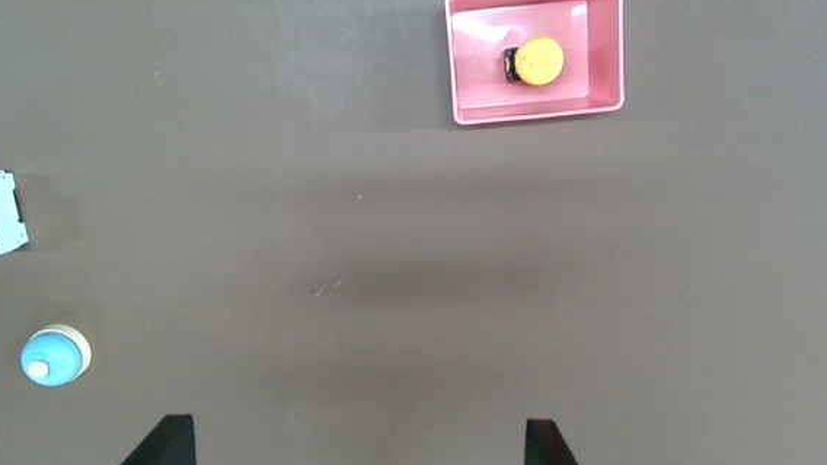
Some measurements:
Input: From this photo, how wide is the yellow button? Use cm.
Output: 3.8
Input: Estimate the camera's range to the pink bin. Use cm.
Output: 52.1
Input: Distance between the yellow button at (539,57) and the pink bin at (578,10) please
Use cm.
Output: 10.7
